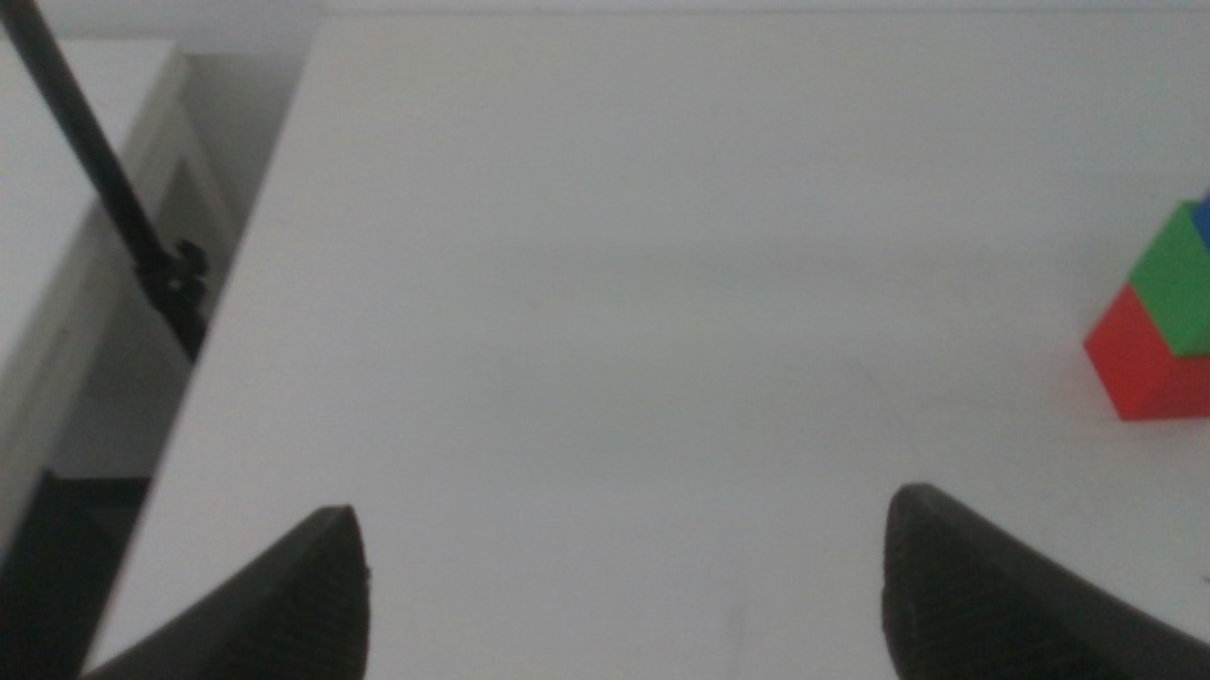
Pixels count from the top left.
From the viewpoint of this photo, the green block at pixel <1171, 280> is 374 millimetres away.
